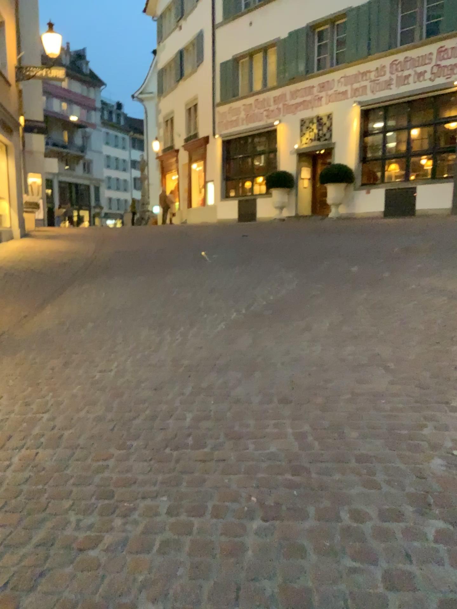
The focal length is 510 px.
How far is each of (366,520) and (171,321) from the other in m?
3.28

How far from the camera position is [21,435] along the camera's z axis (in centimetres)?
284

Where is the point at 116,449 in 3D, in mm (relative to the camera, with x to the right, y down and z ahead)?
(-571, 782, 2615)

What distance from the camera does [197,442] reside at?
105 inches

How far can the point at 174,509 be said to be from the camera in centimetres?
209

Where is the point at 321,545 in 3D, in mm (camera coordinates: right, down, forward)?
(337, 887, 1823)

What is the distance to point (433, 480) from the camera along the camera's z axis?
220cm

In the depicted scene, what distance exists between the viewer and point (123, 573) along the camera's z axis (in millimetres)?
1729

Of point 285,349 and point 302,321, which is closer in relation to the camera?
point 285,349

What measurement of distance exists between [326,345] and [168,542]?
2.50 meters

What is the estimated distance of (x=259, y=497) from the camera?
214 centimetres

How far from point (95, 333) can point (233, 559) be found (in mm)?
3270

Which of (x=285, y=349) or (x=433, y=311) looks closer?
(x=285, y=349)

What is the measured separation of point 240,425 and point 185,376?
88 centimetres

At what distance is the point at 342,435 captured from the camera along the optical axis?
2.65m

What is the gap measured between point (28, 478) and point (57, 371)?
1.52 meters

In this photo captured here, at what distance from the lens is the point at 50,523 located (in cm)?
204

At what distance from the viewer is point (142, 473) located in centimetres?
238

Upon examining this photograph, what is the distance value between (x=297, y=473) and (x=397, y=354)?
1814 mm

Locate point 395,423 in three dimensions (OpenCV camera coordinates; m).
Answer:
(0.91, 0.68, 2.76)
